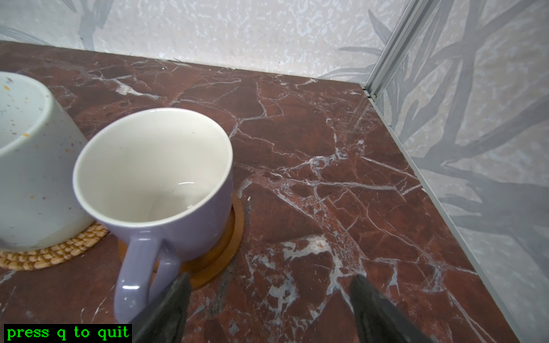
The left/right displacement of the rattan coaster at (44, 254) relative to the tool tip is 17.8 cm to the left.
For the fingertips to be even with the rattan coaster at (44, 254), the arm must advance 5.2 cm.
